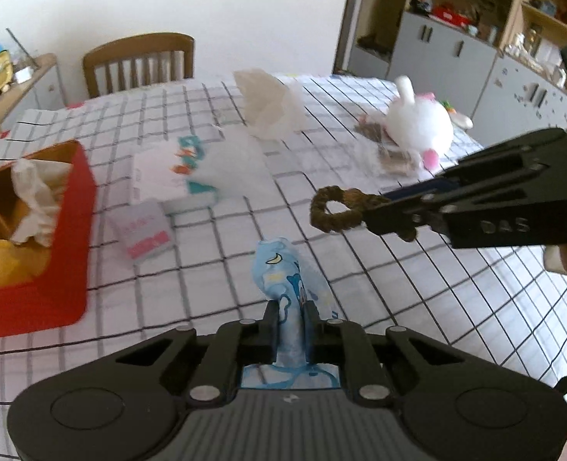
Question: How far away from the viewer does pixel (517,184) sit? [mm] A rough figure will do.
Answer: 97

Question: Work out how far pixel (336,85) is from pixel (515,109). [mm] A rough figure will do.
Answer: 1733

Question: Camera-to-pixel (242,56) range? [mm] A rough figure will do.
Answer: 1104

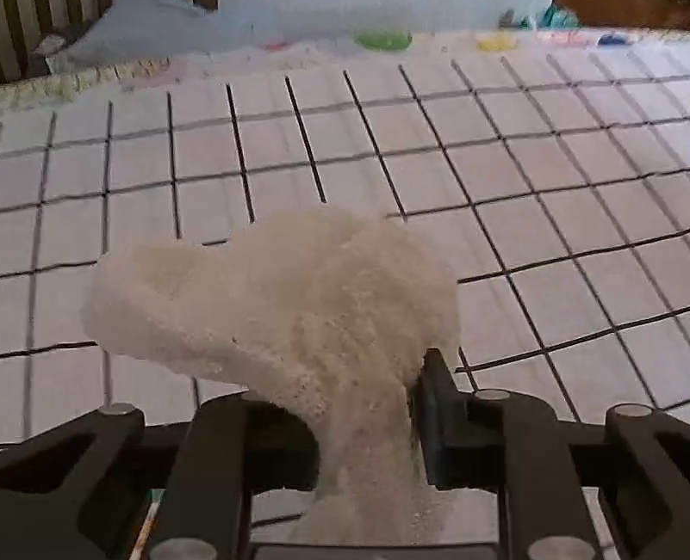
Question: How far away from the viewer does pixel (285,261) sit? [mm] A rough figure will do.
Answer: 128

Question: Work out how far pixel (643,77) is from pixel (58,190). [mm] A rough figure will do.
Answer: 405

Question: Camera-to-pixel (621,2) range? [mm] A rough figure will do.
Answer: 2086

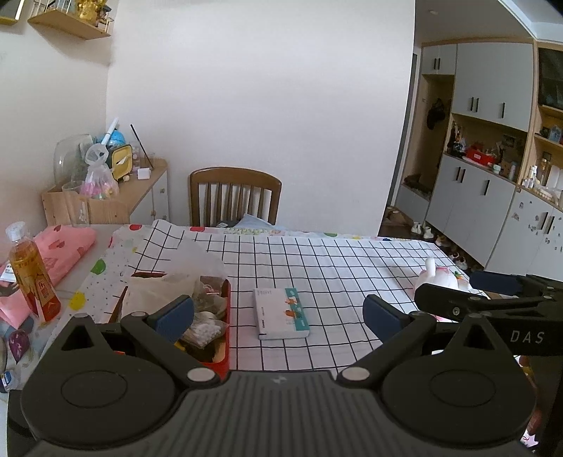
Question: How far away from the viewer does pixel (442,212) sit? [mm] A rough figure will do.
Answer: 2397

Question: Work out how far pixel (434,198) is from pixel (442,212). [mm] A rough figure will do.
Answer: 198

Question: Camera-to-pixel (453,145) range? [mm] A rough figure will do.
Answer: 2215

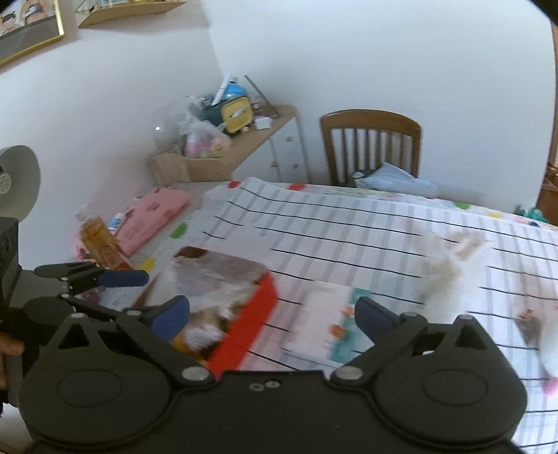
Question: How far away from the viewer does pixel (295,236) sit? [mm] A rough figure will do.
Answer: 484

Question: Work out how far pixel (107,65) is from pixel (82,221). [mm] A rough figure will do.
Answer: 607

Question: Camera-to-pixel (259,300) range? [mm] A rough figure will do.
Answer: 333

